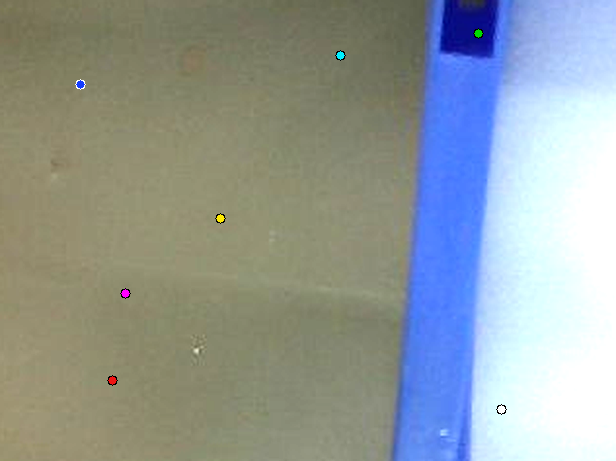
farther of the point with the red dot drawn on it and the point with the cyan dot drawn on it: the point with the red dot drawn on it
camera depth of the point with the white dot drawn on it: 275mm
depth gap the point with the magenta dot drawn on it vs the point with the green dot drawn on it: 171mm
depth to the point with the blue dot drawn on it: 290mm
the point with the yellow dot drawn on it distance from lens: 293mm
